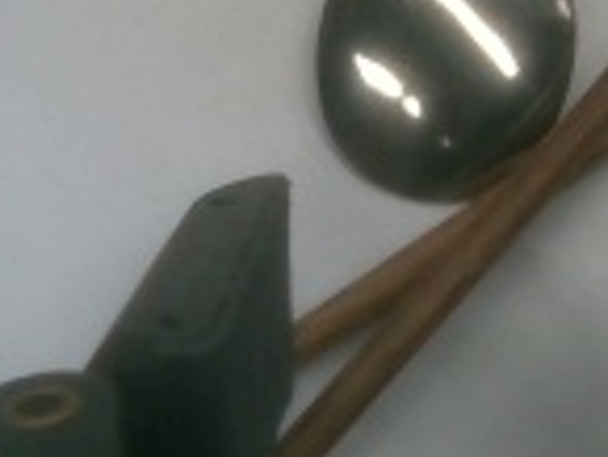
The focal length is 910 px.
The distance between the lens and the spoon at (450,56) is 13.2 cm.
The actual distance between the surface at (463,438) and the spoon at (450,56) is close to 5.4 cm.
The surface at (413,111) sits 13.0 cm from the camera.
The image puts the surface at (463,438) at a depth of 11.7 cm.
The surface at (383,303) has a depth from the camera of 12.2 cm.
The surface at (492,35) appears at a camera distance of 13.2 cm.
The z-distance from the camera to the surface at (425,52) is 13.2 cm.
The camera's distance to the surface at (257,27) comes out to 13.9 cm.
